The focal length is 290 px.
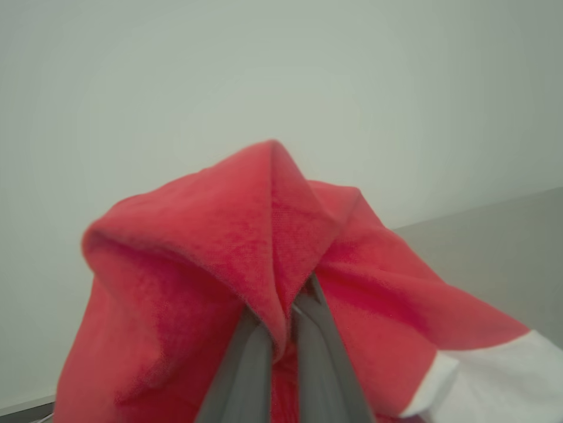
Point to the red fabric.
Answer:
(235,264)

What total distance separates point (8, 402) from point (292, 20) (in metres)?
1.15

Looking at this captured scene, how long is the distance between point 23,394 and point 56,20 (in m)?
0.87

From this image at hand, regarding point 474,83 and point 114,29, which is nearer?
point 114,29

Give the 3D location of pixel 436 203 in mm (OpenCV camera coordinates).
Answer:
(467, -24, 880)

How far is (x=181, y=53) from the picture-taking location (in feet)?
1.97

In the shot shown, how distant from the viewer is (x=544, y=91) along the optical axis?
33.77 inches

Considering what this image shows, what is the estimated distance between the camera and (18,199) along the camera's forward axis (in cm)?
58.8

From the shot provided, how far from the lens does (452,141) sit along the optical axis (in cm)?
82.4

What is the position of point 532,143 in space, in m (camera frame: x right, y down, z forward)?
(0.786, -0.215, 0.906)

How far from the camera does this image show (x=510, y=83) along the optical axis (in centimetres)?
82.0

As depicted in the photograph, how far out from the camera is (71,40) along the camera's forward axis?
0.55 m

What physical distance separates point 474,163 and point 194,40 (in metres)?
0.82

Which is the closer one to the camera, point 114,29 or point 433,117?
point 114,29

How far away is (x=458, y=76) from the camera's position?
2.534 feet

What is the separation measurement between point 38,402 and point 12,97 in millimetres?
737

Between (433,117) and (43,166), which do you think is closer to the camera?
(43,166)

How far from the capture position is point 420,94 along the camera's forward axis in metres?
0.76
